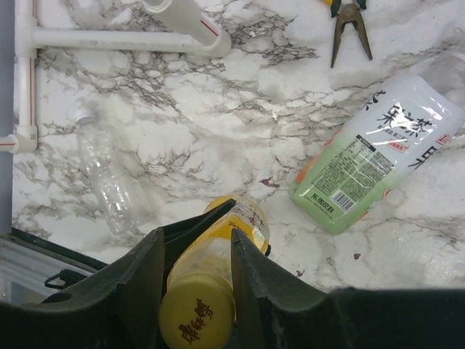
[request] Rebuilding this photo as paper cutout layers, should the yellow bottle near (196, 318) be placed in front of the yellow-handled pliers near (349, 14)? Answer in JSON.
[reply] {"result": "yes"}
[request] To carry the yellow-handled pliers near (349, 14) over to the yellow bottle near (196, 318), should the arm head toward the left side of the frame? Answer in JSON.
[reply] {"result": "yes"}
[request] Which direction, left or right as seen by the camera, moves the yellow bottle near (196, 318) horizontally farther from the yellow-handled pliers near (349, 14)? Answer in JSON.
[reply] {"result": "left"}
